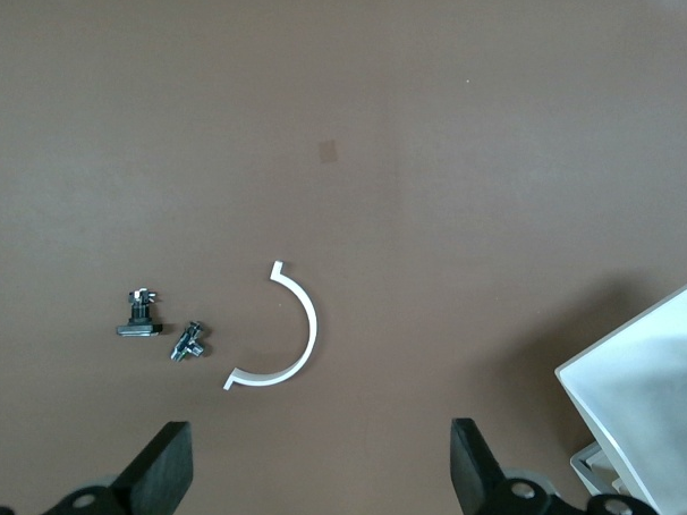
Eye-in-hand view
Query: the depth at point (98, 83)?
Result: 60.8cm.
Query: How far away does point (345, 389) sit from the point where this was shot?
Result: 62.8cm.
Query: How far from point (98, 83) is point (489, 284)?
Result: 60.9cm.
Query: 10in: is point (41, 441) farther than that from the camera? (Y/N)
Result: Y.
